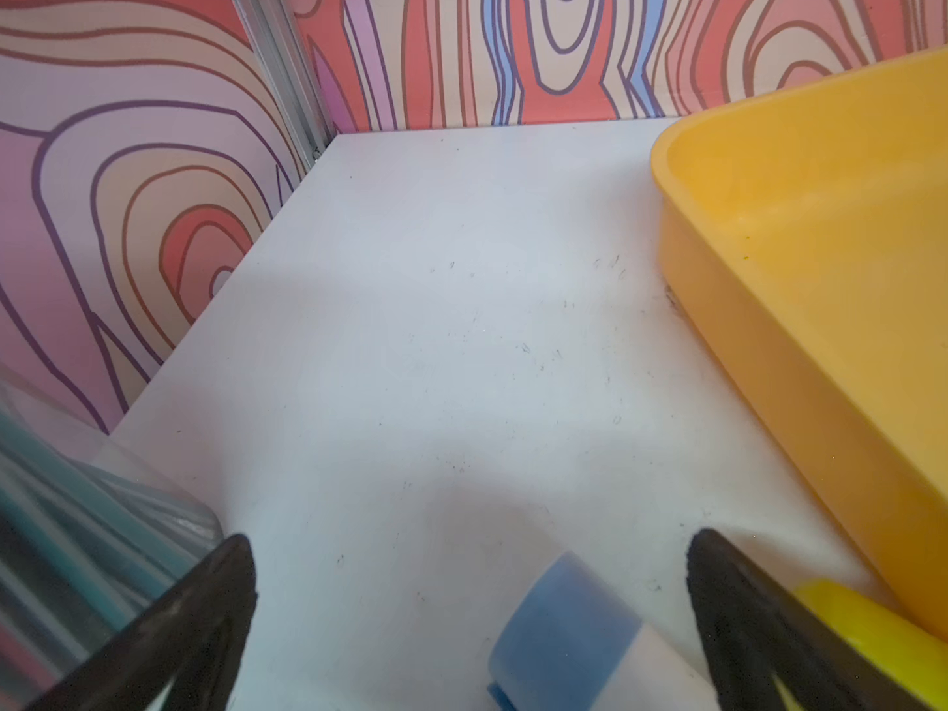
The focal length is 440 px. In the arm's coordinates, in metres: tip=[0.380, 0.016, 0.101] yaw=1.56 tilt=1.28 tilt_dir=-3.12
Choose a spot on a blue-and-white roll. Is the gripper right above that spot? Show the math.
Blue-and-white roll: at (563, 620)
Where the gripper would land: (489, 631)
Error right in the image ≈ 0.023 m
Error up in the image ≈ 0.000 m
Image right, in the arm's axes = (cos(yaw), sin(yaw)) = (cos(1.56), sin(1.56)) = (0.011, 1.000)
Image up, in the arm's axes = (-sin(yaw), cos(yaw)) = (-1.000, 0.011)
Move = error right × image right + error up × image up = 0.023 × (0.011, 1.000) + 0.000 × (-1.000, 0.011) = (0.000, 0.023) m
Target = tip + move = (0.380, 0.016) + (0.000, 0.023) = (0.380, 0.039) m
Distance to move = √(0.000² + 0.023²) = 0.023 m
Lined up (within 0.02 m)? 0.023 ≥ 0.02, so no
